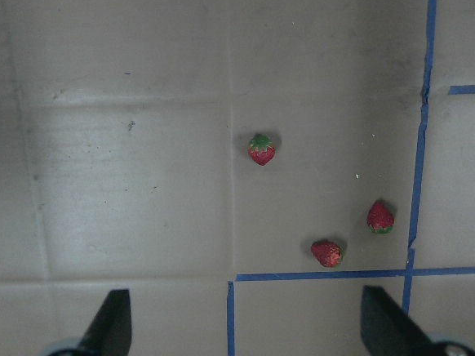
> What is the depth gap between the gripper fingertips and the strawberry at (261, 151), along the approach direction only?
Roughly 28.7 cm
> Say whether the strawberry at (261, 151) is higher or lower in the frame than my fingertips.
Higher
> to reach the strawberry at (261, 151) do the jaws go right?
Yep
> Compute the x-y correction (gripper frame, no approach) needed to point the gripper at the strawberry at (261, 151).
Right 4.1 cm, up 4.2 cm
